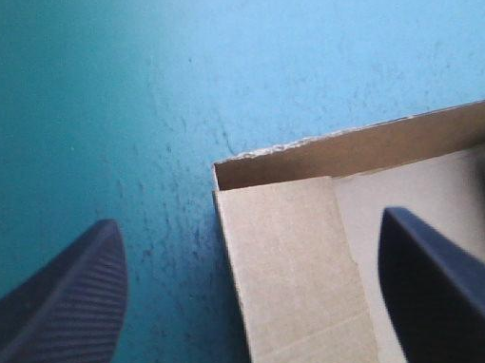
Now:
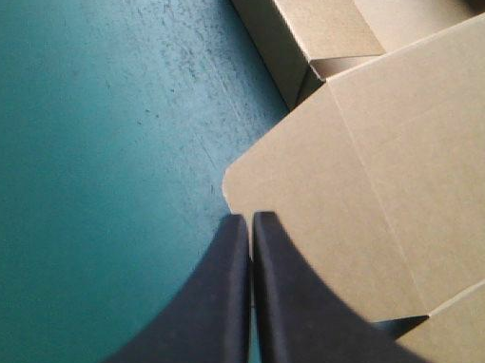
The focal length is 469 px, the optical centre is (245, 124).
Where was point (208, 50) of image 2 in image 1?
[186, 335]
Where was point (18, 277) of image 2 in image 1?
out of view
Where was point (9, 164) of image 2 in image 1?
out of view
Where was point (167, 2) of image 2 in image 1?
[149, 248]
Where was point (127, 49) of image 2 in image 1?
hidden
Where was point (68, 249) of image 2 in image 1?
out of view
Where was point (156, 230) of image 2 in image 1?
out of view
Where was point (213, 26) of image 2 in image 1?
[199, 297]
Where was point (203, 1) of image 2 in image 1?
[194, 255]
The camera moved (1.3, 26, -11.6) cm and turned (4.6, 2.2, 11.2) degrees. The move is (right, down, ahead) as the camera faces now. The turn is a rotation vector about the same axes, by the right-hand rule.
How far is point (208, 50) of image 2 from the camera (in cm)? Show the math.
In image 1: (186, 335)
Lens distortion: small
With the camera's turn undone = (186, 335) rotated by (-4.6, -2.2, -11.2) degrees = (213, 393)
Shift in y = 393 - 50 = 343 px
Pixels from centre = 393 - 124 = 269 px
Depth = (focal length × move down - pixels from centre × move ahead) / shift = (469 × 26 - 269 × (-11.6)) / 343 = (12194 - (-3120.4)) / 343 = 15314.4 / 343 = 44.6 cm
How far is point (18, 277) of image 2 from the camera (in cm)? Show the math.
In image 1: out of view, so can't triangulate
Depth by eye ≈ 37.1 cm
